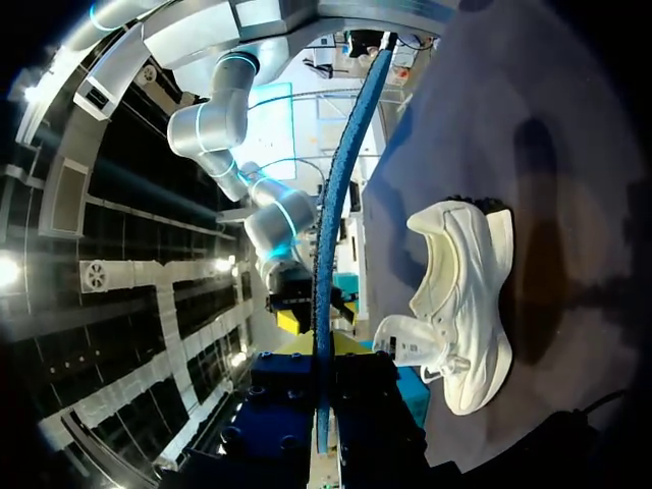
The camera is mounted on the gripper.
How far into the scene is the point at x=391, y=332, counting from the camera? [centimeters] 23.5
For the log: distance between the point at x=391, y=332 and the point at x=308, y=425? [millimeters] 205
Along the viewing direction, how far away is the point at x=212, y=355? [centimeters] 509.1
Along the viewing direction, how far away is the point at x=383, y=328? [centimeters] 23.7
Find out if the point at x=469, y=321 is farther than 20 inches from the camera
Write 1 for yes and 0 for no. 0
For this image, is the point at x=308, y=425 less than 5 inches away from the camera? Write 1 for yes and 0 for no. 1
